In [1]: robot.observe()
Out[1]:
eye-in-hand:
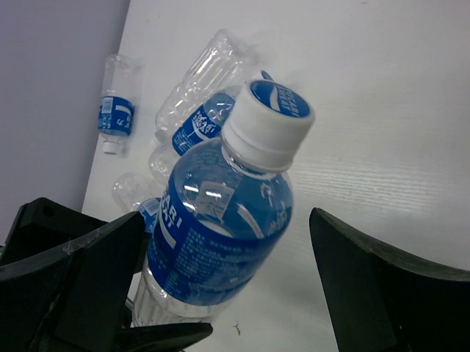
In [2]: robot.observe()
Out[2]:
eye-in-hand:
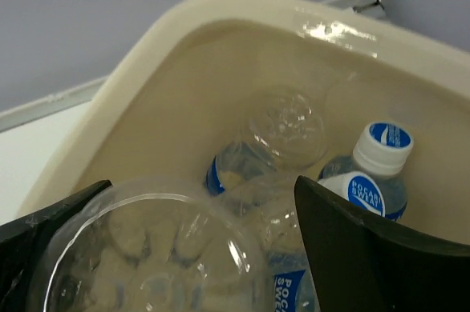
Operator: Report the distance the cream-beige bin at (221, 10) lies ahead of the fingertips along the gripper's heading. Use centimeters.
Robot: 8.7 cm
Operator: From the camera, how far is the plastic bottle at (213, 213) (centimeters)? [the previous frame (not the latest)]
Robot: 10.6 cm
